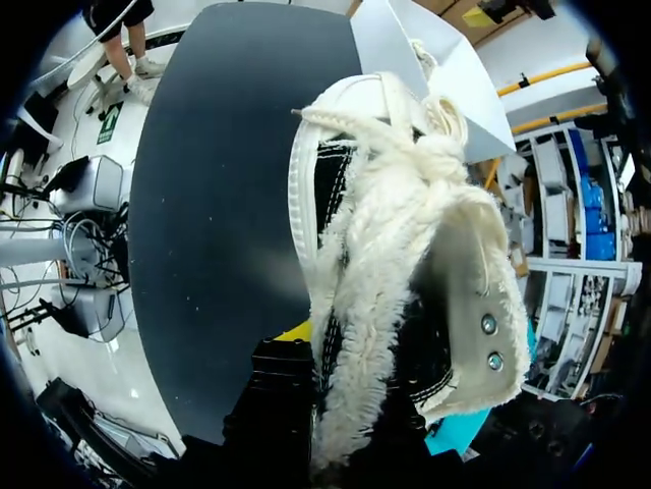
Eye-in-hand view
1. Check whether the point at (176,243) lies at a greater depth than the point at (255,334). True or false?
False.
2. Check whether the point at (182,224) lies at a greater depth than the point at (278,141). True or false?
False.
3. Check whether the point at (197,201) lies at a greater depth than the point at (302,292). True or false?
False.
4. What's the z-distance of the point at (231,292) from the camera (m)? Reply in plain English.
I'd say 0.255 m.
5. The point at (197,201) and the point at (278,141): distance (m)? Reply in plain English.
My estimate is 0.137 m.
